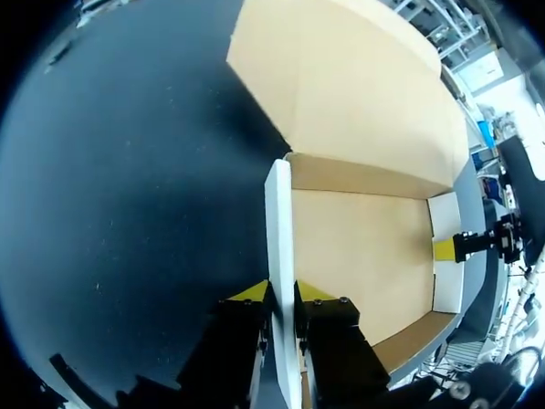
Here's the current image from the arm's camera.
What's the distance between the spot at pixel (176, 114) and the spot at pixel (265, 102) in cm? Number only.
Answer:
7.6
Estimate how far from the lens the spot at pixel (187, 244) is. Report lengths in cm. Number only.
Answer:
10.1
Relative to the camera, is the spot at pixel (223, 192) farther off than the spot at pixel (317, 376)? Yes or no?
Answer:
Yes.
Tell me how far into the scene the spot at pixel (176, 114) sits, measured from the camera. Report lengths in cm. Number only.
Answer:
11.5
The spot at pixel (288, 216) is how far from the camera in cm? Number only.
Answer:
8.4
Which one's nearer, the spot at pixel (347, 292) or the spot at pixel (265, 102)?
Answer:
spot at pixel (265, 102)
